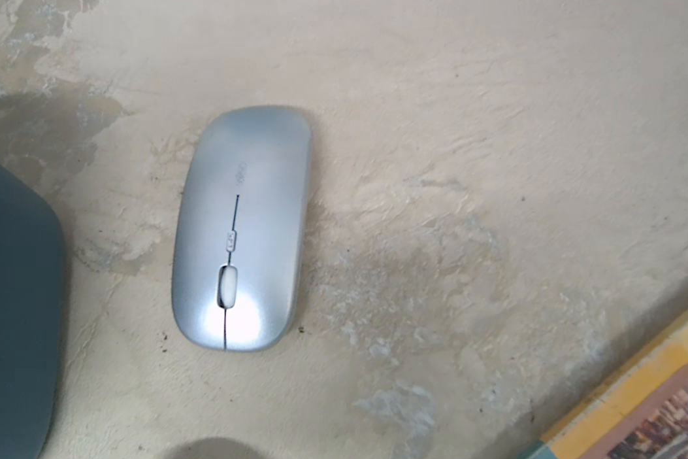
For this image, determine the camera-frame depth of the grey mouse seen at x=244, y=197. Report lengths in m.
approximately 0.192 m
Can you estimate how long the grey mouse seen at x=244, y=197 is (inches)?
approximately 4.2 in
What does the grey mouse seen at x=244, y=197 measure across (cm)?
approximately 5.6 cm
